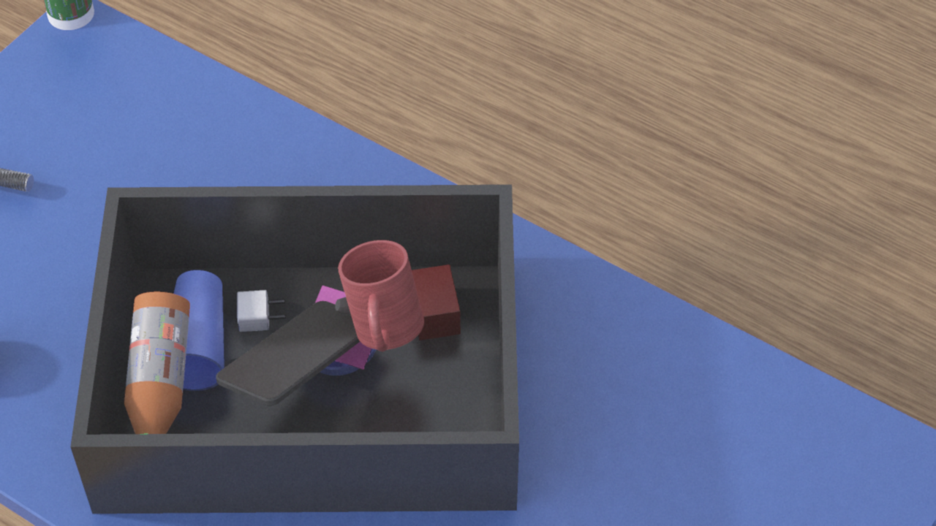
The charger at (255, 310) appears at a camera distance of 1.86 m.
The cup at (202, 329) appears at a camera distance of 1.80 m.
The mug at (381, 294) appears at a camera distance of 1.71 m.
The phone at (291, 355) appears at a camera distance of 1.75 m.
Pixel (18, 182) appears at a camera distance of 1.96 m.
